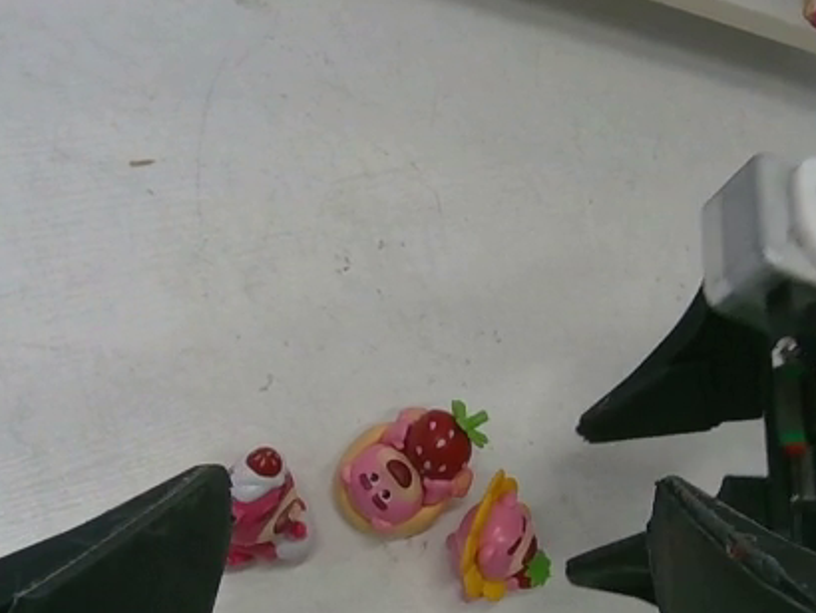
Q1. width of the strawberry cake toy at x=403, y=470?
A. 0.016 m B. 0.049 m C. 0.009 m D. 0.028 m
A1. B

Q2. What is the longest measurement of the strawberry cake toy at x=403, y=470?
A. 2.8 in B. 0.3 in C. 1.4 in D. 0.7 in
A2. A

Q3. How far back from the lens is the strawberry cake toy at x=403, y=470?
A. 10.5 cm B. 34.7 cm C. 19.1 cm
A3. B

